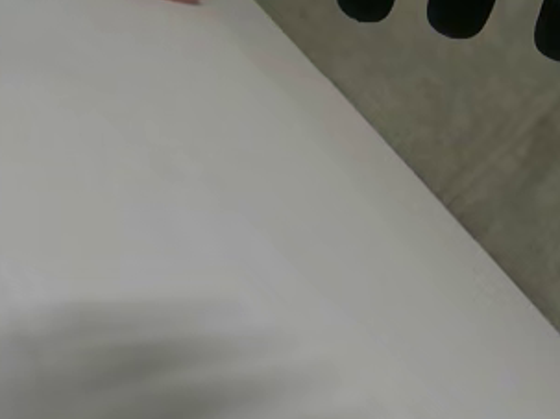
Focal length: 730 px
Q: From the camera's point of view, is the spot at (389, 275) or the spot at (536, 344) farther away?
A: the spot at (536, 344)
Q: Is the spot at (278, 176) nearer to the camera than the spot at (24, 375), or the other way round?
A: the spot at (24, 375)
Q: which one is more distant the spot at (80, 268) or the spot at (503, 248)
A: the spot at (503, 248)
Q: Is the gap between the camera and the spot at (533, 261) smaller than 15 inches? Reply YES or NO.
A: NO
Q: How far off is the spot at (278, 176) from the spot at (80, 268)?
A: 8.7 inches
Q: How far does the spot at (503, 248) sit from the spot at (536, 344)?
A: 5.2 inches
